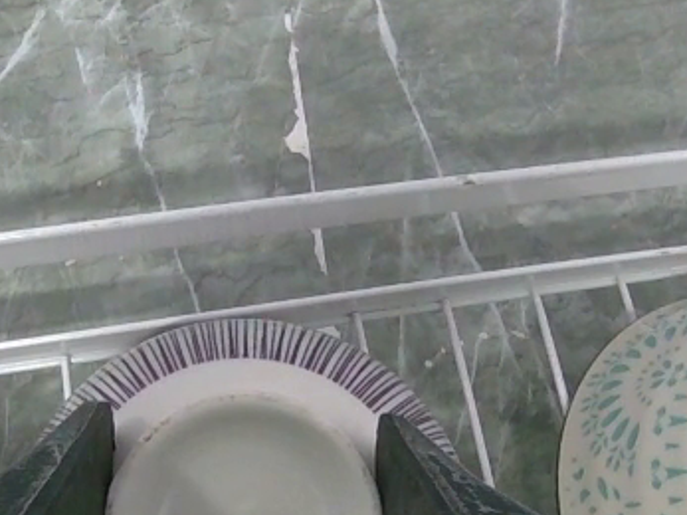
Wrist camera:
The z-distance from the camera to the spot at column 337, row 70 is 0.301 m.
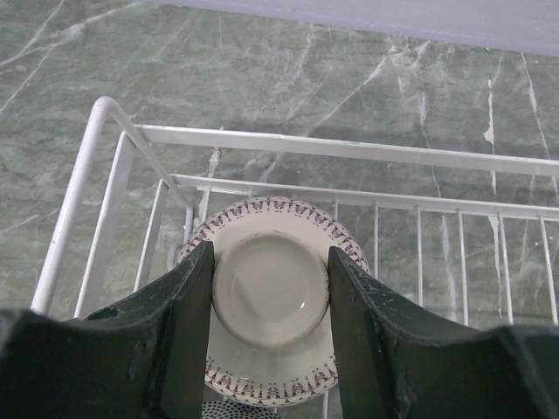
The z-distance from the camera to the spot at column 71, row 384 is 0.045 m.
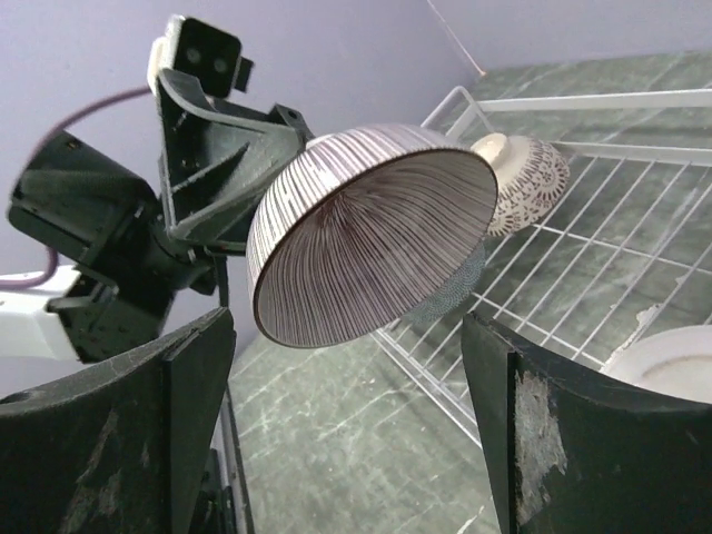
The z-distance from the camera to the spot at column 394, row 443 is 0.423 m.
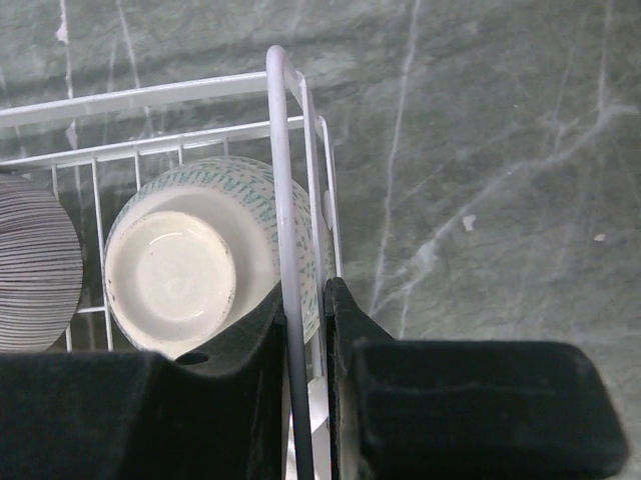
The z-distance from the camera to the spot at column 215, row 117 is 0.261 m.
